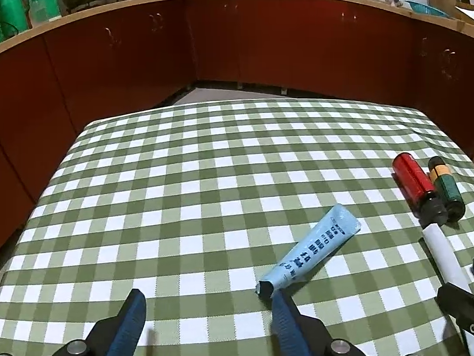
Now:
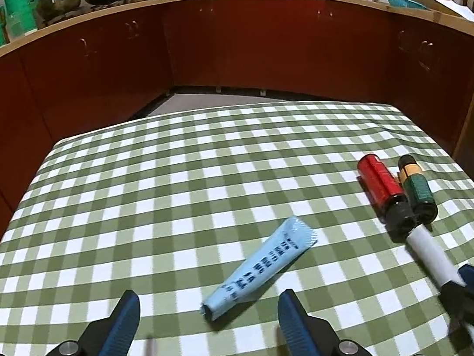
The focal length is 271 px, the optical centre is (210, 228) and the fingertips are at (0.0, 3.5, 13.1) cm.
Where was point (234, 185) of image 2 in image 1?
[278, 173]
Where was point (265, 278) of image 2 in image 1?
[318, 259]
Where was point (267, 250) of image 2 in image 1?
[319, 233]
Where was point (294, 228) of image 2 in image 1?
[341, 215]
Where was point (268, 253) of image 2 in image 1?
[320, 236]
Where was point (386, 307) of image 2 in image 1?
[422, 294]
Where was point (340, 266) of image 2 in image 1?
[382, 254]
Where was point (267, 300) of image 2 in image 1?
[316, 282]
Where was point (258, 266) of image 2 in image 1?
[313, 247]
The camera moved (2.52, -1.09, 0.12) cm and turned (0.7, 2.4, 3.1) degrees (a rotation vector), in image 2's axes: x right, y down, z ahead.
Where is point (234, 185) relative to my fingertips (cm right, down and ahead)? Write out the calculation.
In image 1: (278, 173)
Lens distortion: too large to triangulate
Estimated depth ≈ 21.2 cm
Right of the camera = (x - centre x) × depth / focal length = (234 - 210) × 21.2 / 271 = 1.9 cm
Down from the camera = (y - centre y) × depth / focal length = (185 - 228) × 21.2 / 271 = -3.4 cm
From the fingertips = (right, down, depth) - fingertips = (1.9, -3.4, 21.2) - (0.0, 3.5, 13.1) = (1.9, -6.9, 8.1) cm
Between the fingers? no
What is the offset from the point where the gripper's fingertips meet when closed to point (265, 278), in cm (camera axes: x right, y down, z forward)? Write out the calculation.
In image 1: (318, 259)
Lens distortion: too large to triangulate
Estimated depth ≈ 14.1 cm
Right of the camera = (x - centre x) × depth / focal length = (265 - 210) × 14.1 / 271 = 2.9 cm
Down from the camera = (y - centre y) × depth / focal length = (278 - 228) × 14.1 / 271 = 2.6 cm
From the fingertips = (right, down, depth) - fingertips = (2.9, 2.6, 14.1) - (0.0, 3.5, 13.1) = (2.9, -0.9, 1.0) cm
Between the fingers? maybe
